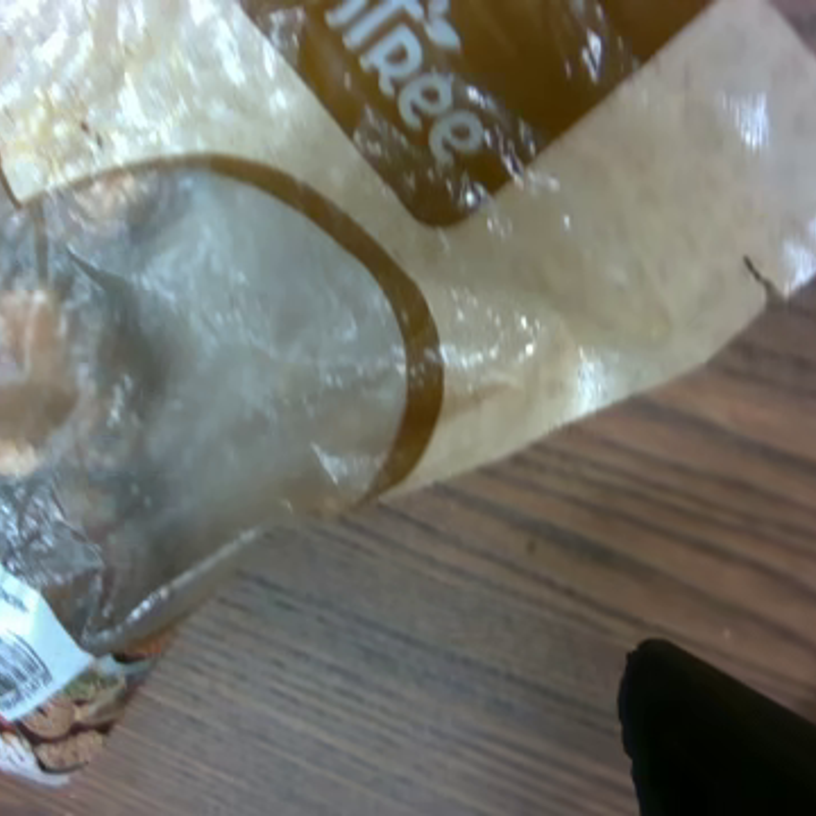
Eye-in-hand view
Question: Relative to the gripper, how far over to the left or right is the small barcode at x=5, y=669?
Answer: 60mm to the left to line up with the small barcode at x=5, y=669.

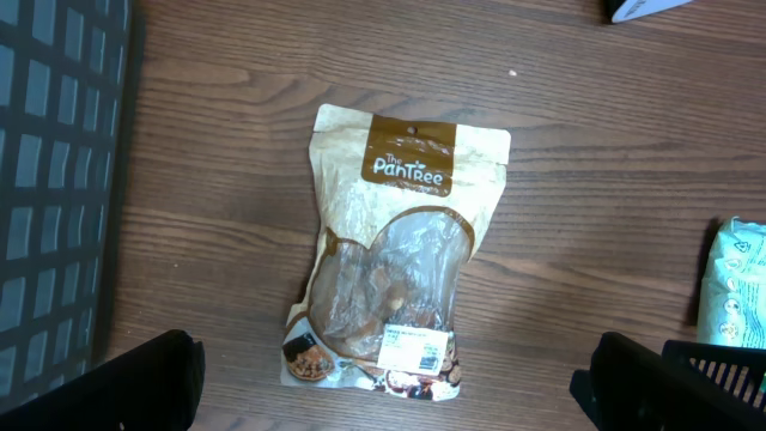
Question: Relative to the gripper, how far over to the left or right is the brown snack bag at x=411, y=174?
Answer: 18mm to the right to line up with the brown snack bag at x=411, y=174.

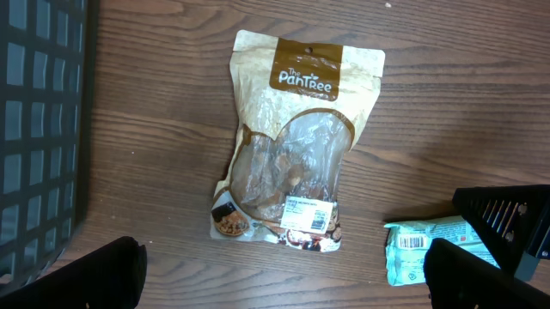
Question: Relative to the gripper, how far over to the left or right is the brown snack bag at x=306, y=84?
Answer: 29mm to the right to line up with the brown snack bag at x=306, y=84.

